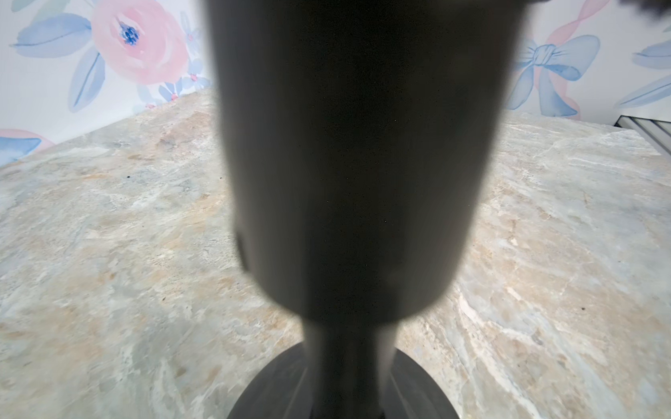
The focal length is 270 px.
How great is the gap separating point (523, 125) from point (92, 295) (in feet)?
1.766

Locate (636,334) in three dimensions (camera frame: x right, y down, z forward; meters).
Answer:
(0.194, 0.075, 0.161)

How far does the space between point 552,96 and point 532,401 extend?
1.665 ft

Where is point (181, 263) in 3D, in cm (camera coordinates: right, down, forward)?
(-11.4, 3.8, 20.6)

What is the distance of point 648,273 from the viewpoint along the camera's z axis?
0.649 feet

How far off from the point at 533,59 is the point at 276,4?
570mm

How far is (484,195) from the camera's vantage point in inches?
10.68

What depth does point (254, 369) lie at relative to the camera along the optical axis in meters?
0.150

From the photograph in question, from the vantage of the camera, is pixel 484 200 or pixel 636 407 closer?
pixel 636 407

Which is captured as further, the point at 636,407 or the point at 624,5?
the point at 624,5

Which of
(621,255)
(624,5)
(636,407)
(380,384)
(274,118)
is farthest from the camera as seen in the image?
(624,5)

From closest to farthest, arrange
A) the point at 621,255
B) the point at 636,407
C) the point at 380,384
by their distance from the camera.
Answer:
1. the point at 380,384
2. the point at 636,407
3. the point at 621,255

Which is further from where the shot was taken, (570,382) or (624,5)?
(624,5)

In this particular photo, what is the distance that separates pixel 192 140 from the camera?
0.354 m

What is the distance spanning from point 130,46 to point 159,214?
335mm

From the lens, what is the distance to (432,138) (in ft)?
0.139

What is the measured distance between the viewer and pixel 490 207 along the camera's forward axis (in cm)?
25.8

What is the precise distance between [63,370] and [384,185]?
207mm

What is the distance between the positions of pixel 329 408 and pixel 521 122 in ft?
1.633

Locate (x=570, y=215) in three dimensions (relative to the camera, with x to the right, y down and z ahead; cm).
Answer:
(22.9, 0.6, 24.9)

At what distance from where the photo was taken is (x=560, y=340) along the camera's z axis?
0.522ft

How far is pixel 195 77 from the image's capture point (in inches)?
21.10

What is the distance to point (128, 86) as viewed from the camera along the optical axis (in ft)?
1.428
